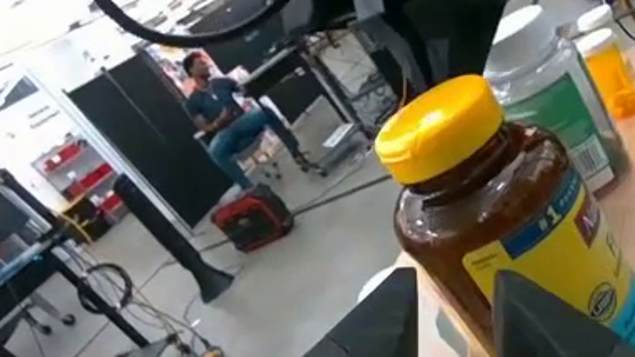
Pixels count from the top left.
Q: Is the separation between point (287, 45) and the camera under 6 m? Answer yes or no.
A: yes
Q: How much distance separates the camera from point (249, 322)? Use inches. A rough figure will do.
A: 124 in
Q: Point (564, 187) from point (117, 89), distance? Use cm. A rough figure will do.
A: 490 cm
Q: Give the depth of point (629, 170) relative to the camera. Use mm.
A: 308 mm
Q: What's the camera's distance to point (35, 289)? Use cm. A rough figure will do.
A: 311 cm
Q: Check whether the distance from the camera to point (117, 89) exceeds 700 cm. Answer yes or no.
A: no
